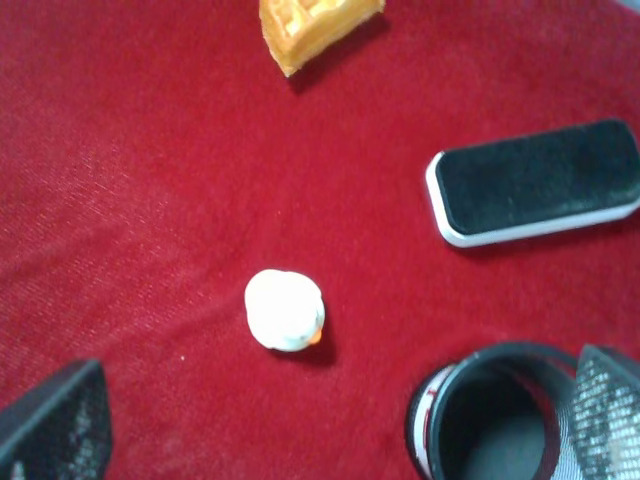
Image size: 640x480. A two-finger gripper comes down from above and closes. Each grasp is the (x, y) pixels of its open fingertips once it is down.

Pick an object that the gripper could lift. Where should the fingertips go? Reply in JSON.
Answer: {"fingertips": [[232, 327], [338, 296]]}

